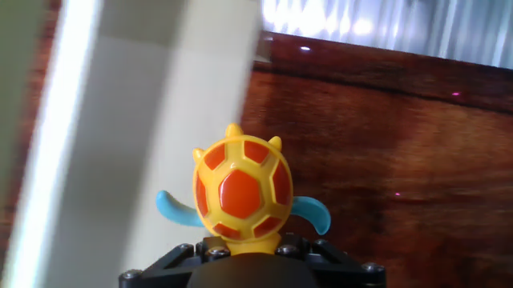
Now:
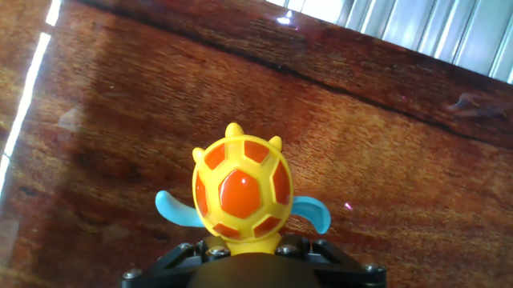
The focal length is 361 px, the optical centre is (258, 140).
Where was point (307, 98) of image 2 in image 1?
[411, 107]
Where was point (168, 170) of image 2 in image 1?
[323, 170]
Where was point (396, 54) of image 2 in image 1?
[468, 68]
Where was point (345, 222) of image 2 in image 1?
[452, 187]
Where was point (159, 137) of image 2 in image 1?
[313, 149]
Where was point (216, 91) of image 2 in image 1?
[346, 112]
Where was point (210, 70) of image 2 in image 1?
[341, 99]
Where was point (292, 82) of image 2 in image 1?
[399, 98]
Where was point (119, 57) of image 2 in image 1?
[279, 100]
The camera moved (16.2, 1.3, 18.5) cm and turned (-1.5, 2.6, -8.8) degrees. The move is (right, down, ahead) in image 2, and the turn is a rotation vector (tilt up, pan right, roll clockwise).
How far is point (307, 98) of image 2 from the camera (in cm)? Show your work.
Match in image 1: (411, 107)
Lens distortion: small
With the camera's turn undone = (411, 107) rotated by (1.5, -2.6, 8.8) degrees = (396, 120)
Parallax in x = 396 - 307 = 89 px
Pixels from centre = 396 - 258 = 138 px
Depth = (focal length * move right - pixels from centre * move ahead) / parallax = (361 * 16.2 - 138 * 18.5) / 89 = (5848.2 - 2553) / 89 = 3295.2 / 89 = 37.0 cm
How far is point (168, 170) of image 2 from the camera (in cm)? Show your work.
Match in image 1: (323, 170)
Lens distortion: small
With the camera's turn undone = (323, 170) rotated by (1.5, -2.6, 8.8) degrees = (302, 169)
Parallax in x = 302 - 168 = 134 px
Pixels from centre = 302 - 258 = 44 px
Depth = (focal length * move right - pixels from centre * move ahead) / parallax = (361 * 16.2 - 44 * 18.5) / 134 = (5848.2 - 814) / 134 = 5034.2 / 134 = 37.6 cm
